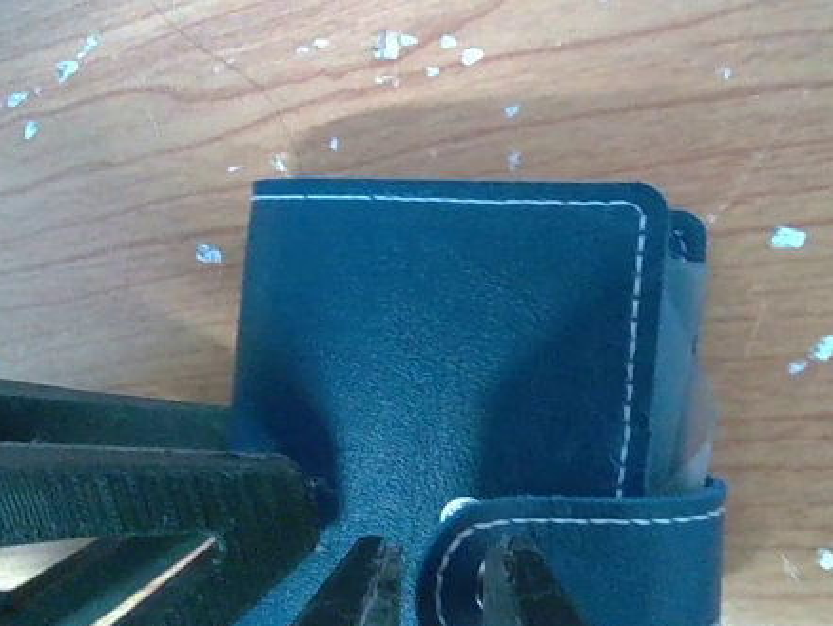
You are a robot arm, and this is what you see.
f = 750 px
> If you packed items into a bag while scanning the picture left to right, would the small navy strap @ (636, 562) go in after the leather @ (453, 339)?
Yes
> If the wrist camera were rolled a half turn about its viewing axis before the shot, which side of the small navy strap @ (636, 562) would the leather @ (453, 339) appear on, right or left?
Right
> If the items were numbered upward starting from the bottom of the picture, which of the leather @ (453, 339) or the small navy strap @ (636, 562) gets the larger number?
The leather
